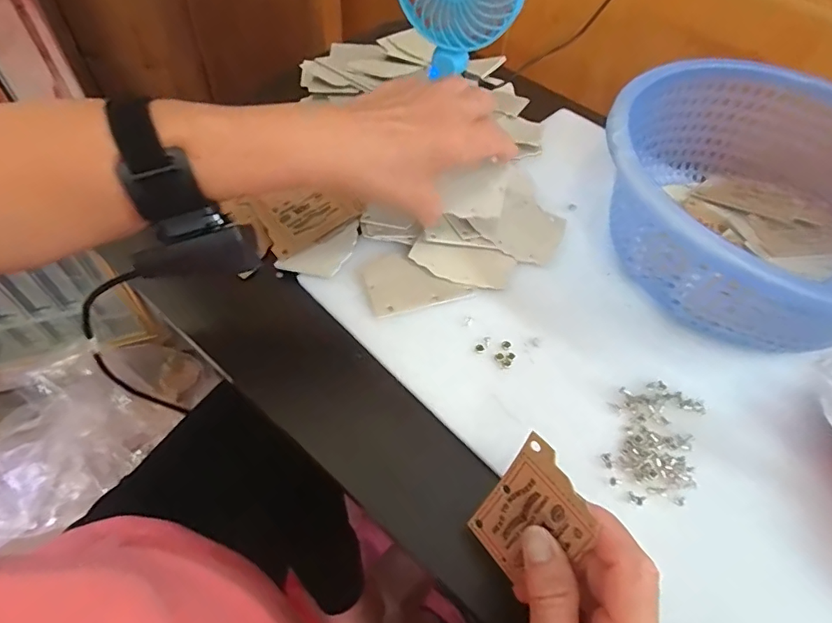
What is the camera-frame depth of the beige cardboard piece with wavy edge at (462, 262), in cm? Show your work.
Edges: (408, 256), (513, 269)
Actual size across the view ≈ 8.8 cm
Size in the image = √((513 − 408)² + (269 − 256)²) = 106 px
Focal length ≈ 500 px
Distance = focal length × actual size ÷ size in the image = 500 × 8.8 ÷ 106 = 41.5 cm
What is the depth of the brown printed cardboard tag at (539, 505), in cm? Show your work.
Edges: (508, 467), (580, 558)
Actual size across the view ≈ 6.3 cm
Size in the image = √((580 − 508)² + (558 − 467)²) = 116 px
Distance = focal length × actual size ÷ size in the image = 500 × 6.3 ÷ 116 = 27.2 cm
